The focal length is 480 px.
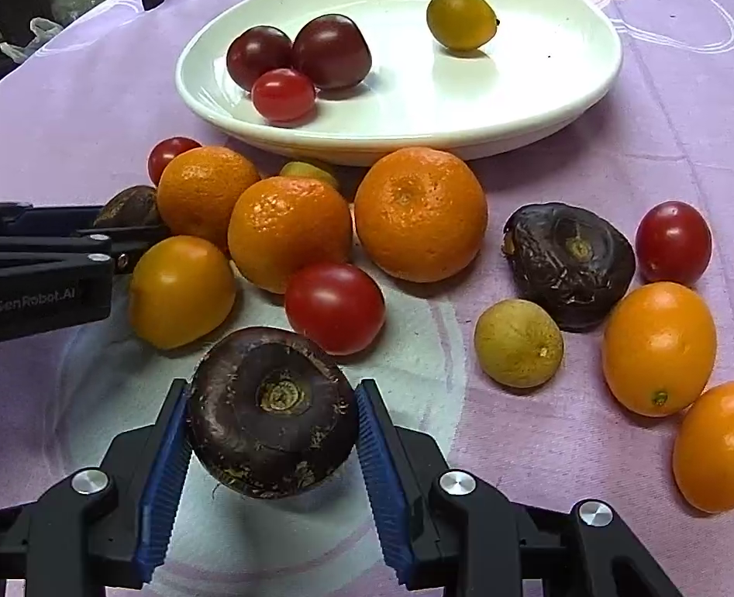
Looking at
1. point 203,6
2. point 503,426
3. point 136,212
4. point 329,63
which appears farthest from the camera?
point 203,6

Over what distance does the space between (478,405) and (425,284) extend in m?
0.049

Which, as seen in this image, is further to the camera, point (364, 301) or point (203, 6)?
point (203, 6)

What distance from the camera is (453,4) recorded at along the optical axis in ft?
0.779

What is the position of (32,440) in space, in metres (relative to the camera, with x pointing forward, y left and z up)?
(0.146, 0.126, -0.059)

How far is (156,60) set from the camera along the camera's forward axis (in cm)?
33.4

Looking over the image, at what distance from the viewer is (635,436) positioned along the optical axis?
0.415ft

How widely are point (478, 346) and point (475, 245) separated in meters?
0.035

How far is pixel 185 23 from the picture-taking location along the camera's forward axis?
14.67 inches

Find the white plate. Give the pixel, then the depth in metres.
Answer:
(545, 85), 0.226 metres

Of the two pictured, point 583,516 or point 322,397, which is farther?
point 322,397

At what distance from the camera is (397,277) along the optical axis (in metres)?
0.160

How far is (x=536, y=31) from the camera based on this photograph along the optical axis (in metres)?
0.263

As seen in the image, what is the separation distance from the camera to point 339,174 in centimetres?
20.1

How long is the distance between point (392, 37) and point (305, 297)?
21.9 centimetres

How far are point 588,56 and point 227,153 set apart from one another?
0.203 m

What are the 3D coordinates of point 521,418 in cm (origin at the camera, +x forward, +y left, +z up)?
(13.8, -4.8, -3.6)

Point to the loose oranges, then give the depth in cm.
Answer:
[421, 215], 14.7 cm

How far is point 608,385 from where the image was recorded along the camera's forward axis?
0.132 metres

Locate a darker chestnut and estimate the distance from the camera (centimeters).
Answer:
(273, 412), 10.9 centimeters
